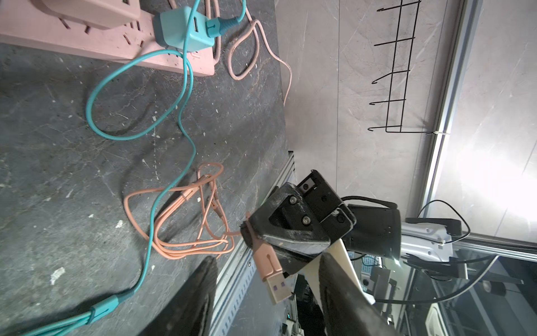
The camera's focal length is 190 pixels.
- the pink power strip offset above or below gripper aim (wrist camera): Up 9.7 cm
- the teal charger target offset from fingertips: Left 9.3 cm, up 11.7 cm, forward 15.3 cm
- forward TCP travel left to the pink power strip: 13.1 cm
- L/R of the pink power strip w.r.t. gripper: Left
